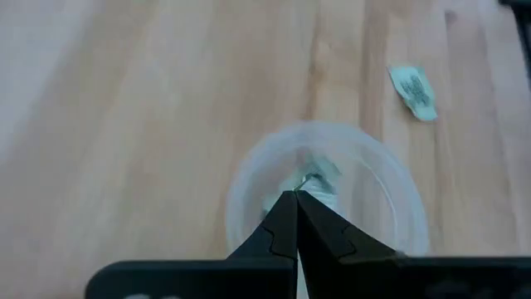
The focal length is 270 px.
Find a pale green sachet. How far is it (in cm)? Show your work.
Pixel: (408, 75)
Opposite edges: (403, 66), (429, 120)
Apparent size = √((429 - 403)² + (120 - 66)²) = 60 px
True size ≈ 5.6 cm
Depth = focal length · true size / apparent size = 270 · 5.6 / 60 = 25.2 cm
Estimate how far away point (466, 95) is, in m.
0.250
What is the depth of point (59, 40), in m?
0.201
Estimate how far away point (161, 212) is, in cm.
17.2
